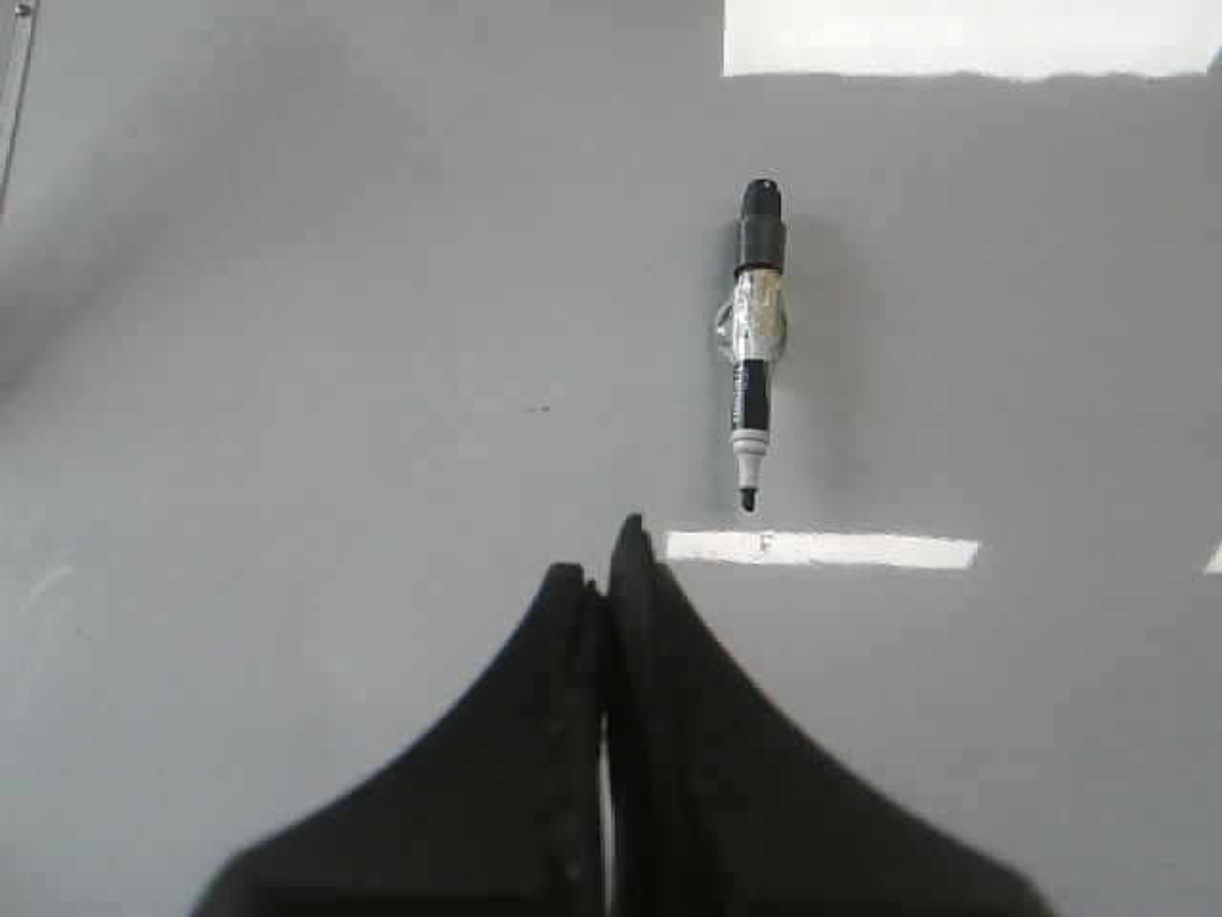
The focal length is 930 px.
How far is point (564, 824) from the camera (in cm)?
6.5
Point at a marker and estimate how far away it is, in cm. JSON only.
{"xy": [753, 316], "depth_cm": 36.9}
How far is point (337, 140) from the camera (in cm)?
40.8
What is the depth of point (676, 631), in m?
0.103
